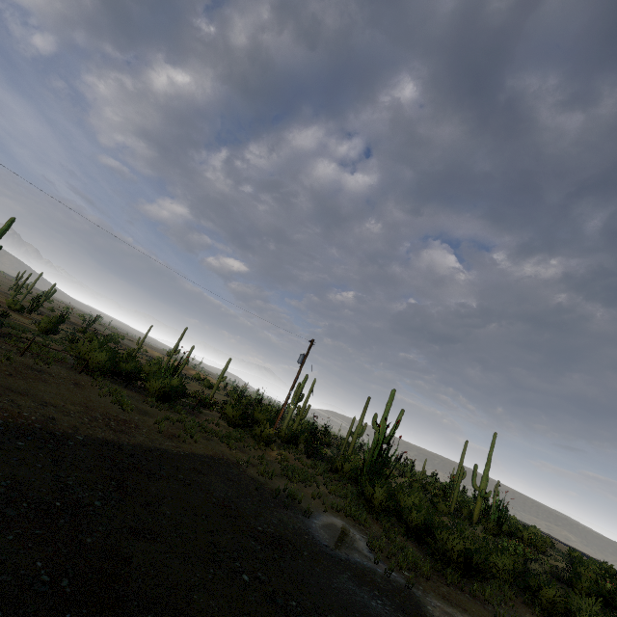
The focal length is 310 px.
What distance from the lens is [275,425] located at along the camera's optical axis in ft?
69.6

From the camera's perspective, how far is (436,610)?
8414mm

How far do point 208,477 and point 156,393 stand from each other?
31.5ft

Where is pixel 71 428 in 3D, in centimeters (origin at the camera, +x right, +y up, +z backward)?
(-667, -338, -870)

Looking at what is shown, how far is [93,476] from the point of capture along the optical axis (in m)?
6.54

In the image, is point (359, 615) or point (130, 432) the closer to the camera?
point (359, 615)

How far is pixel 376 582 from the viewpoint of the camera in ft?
27.1

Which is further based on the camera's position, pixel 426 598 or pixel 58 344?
pixel 58 344

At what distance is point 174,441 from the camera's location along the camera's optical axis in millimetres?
12680

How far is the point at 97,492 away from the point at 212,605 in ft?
10.3

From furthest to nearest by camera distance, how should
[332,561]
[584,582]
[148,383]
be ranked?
[584,582] > [148,383] > [332,561]

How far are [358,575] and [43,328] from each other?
3638cm

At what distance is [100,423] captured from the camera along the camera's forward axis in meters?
10.4

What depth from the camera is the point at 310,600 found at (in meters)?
5.98

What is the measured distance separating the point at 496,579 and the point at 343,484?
31.3ft

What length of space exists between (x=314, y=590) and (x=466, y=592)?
8.51 meters

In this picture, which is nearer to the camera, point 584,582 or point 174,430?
point 174,430

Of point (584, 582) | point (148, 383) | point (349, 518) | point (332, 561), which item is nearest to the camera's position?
point (332, 561)

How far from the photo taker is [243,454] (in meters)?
16.1

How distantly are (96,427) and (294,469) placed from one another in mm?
11787

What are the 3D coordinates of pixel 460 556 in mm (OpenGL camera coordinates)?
(5856, -9575, -11898)

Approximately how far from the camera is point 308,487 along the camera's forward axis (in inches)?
618

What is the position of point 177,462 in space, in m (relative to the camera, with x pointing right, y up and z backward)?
(-4.31, -5.07, -10.18)
